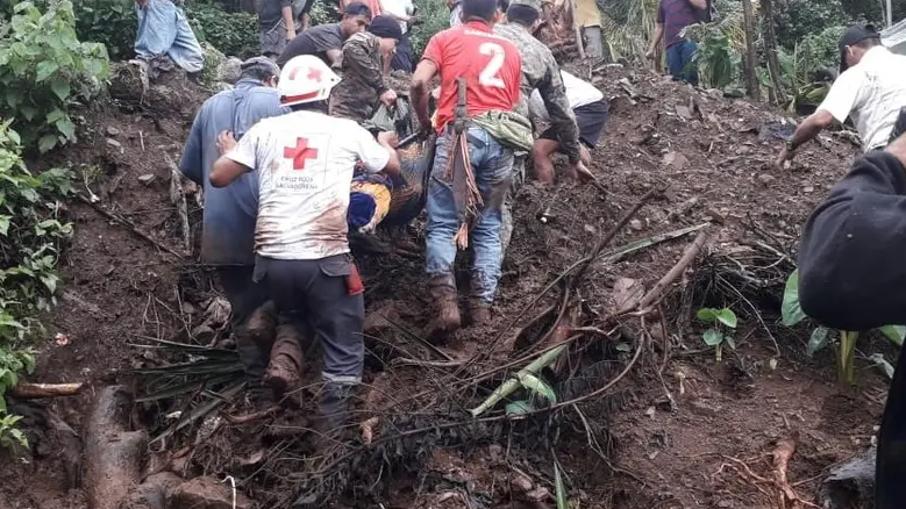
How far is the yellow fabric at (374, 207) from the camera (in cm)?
597.3
